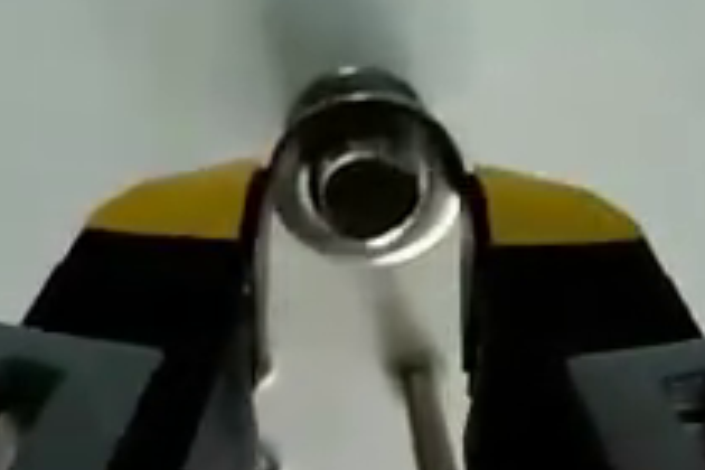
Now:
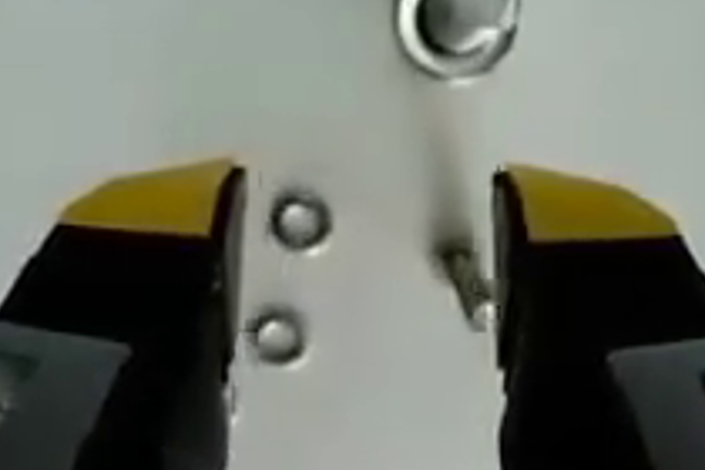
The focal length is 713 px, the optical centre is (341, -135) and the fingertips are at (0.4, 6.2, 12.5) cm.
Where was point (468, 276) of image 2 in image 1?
[427, 395]
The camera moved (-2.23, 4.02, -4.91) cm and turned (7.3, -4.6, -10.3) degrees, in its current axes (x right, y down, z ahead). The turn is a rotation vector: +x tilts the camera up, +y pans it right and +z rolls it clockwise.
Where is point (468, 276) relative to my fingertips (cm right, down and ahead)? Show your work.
Same point in image 1: (427, 395)
Lens distortion: too large to triangulate
Estimated depth ≈ 17.8 cm
Right of the camera ≈ 3.6 cm
Down from the camera ≈ 11.8 cm
From the fingertips = (right, down, depth) − fingertips = (3.6, 11.8, 17.8) − (0.4, 6.2, 12.5) = (3.2, 5.6, 5.3) cm
Between the fingers? no
